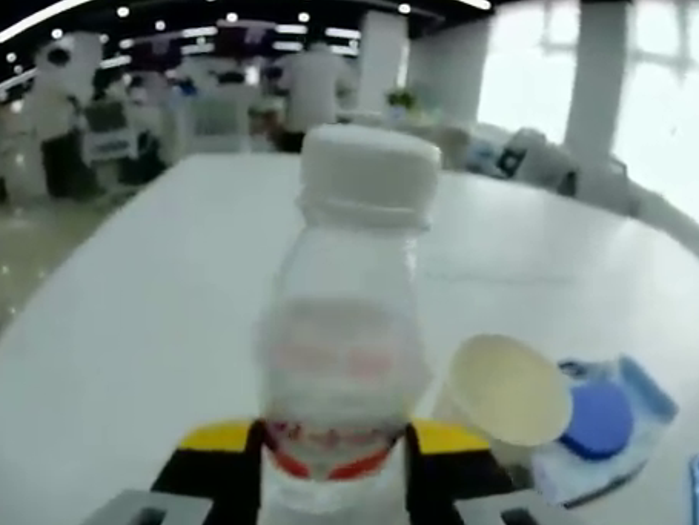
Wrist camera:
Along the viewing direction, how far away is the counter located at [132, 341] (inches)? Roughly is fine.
Approximately 9 in.
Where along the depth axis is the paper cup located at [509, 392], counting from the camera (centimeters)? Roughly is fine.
That's 13 cm.
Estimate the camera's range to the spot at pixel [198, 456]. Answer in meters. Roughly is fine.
0.07 m, roughly.
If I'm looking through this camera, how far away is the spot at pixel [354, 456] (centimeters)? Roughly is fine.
9 cm or so.
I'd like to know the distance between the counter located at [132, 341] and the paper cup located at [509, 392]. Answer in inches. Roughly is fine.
Somewhere around 11 in.
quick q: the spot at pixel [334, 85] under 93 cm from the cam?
no
